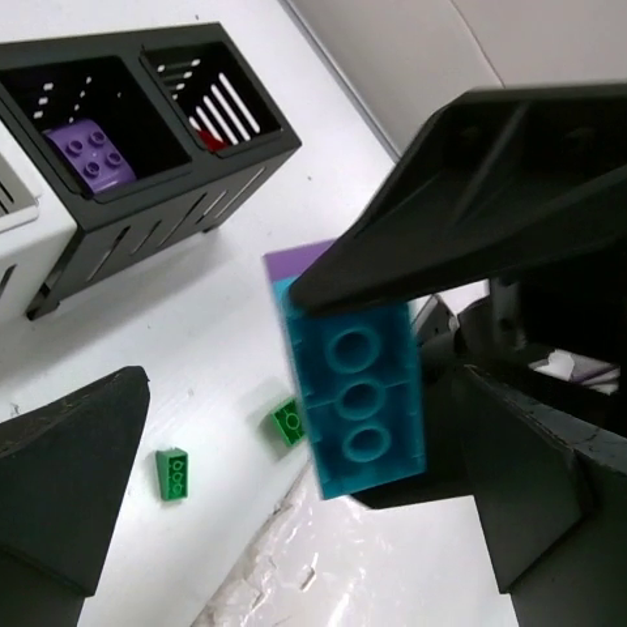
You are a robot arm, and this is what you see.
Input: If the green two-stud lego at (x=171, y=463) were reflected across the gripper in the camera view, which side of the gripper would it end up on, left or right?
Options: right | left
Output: right
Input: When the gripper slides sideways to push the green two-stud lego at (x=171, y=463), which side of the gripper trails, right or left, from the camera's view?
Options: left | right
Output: right
